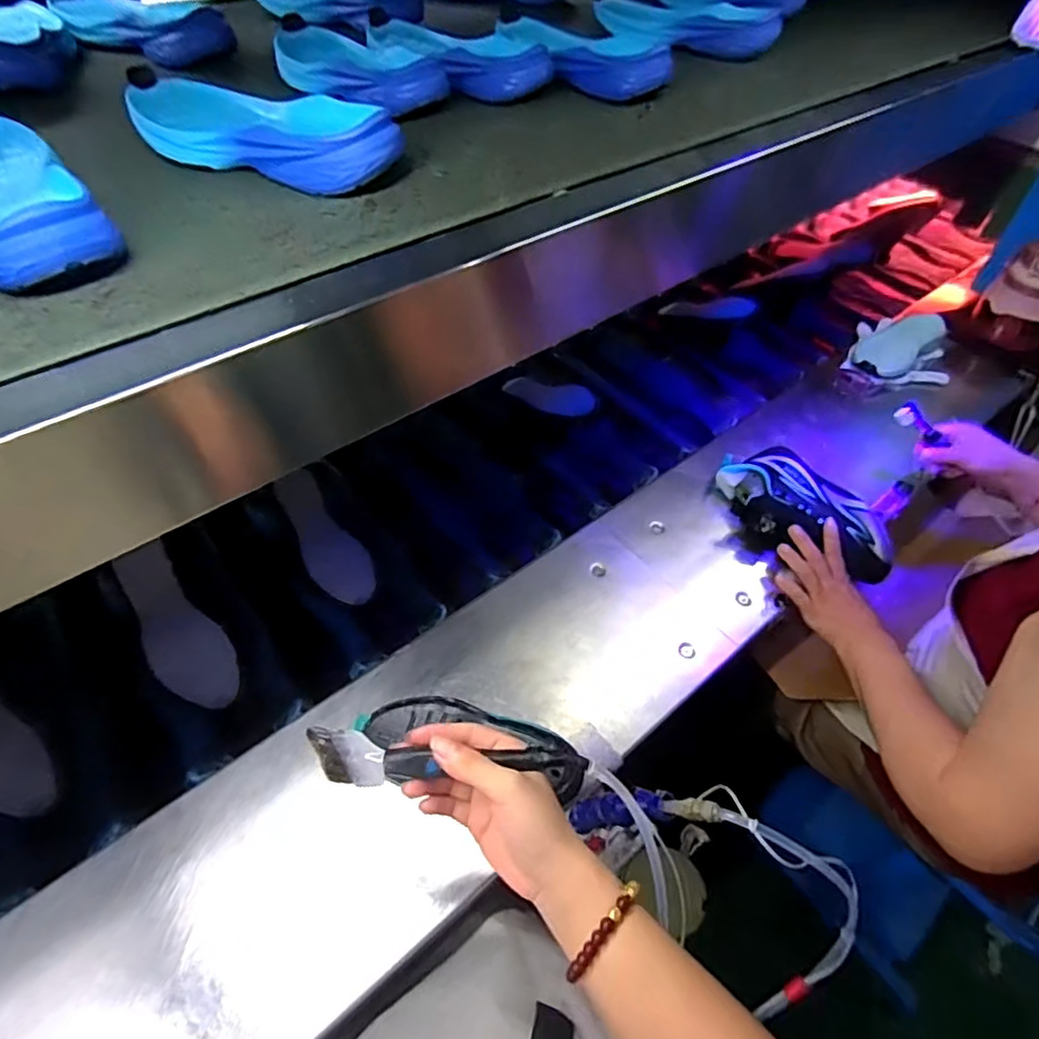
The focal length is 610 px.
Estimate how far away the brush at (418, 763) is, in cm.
38.2
